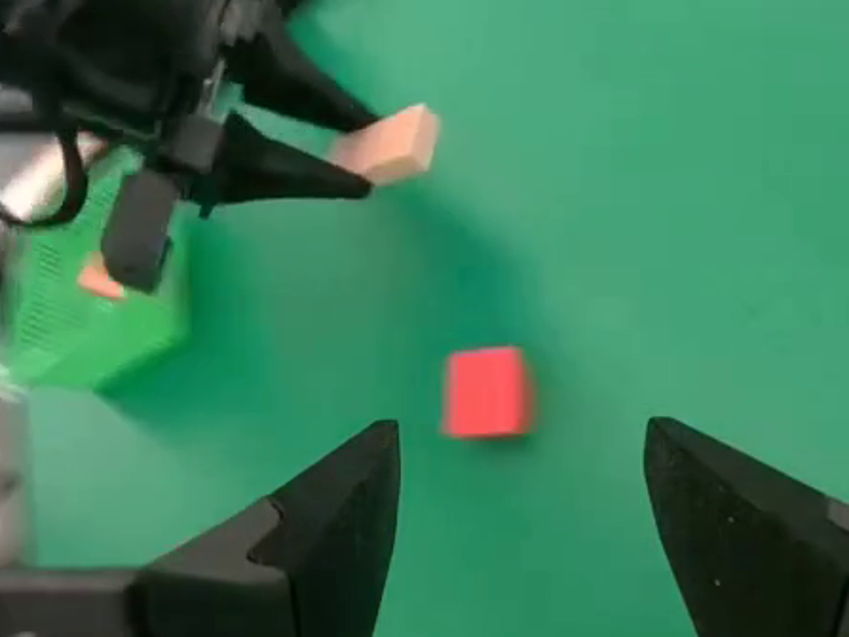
end effector tip to the pink cube at (489,394) distance (millimeters) = 150
